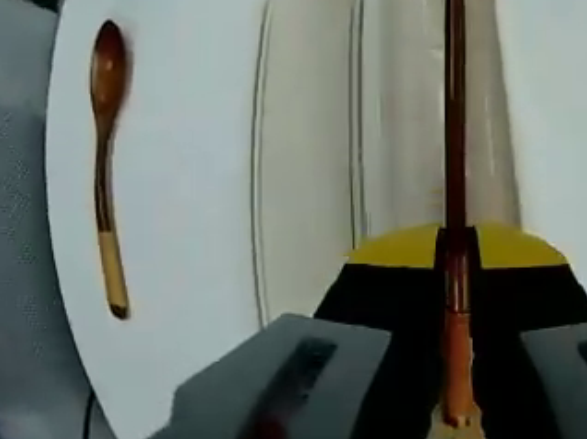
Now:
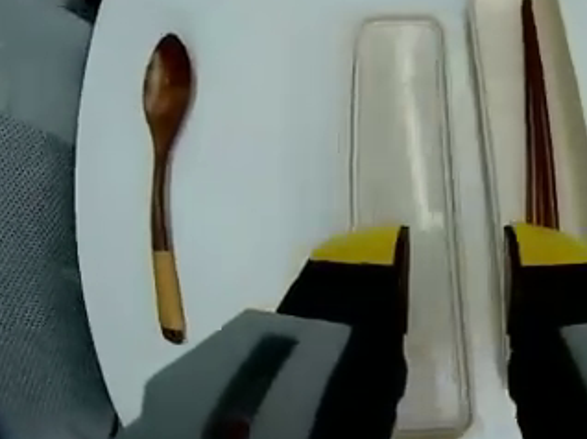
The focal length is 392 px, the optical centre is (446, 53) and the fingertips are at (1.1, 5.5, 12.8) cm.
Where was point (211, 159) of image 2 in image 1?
[149, 140]
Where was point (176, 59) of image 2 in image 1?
[114, 46]
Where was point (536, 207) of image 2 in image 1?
[450, 188]
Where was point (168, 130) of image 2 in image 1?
[108, 116]
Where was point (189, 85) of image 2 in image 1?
[124, 71]
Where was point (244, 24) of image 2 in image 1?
[176, 2]
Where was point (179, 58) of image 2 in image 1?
[116, 44]
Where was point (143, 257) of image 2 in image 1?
[95, 238]
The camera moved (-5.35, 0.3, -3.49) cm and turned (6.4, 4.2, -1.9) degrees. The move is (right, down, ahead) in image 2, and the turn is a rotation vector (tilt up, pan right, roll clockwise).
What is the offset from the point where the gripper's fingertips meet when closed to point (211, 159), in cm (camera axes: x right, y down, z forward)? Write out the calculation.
Match in image 1: (149, 140)
Lens distortion: too large to triangulate
Estimated depth ≈ 18.4 cm
Right of the camera ≈ -13.1 cm
Down from the camera ≈ 5.9 cm
Offset = (right, down, depth) − fingertips = (-13.1, 5.9, 18.4) − (1.1, 5.5, 12.8) = (-14.2, 0.4, 5.6) cm
Between the fingers? no
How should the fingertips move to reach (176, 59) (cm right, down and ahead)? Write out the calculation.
Match in image 1: (114, 46)
Lens distortion: too large to triangulate
Estimated depth ≈ 19.4 cm
Right of the camera ≈ -16.2 cm
Down from the camera ≈ 0.4 cm
Offset = (right, down, depth) − fingertips = (-16.2, 0.4, 19.4) − (1.1, 5.5, 12.8) = (-17.3, -5.1, 6.6) cm
Between the fingers? no
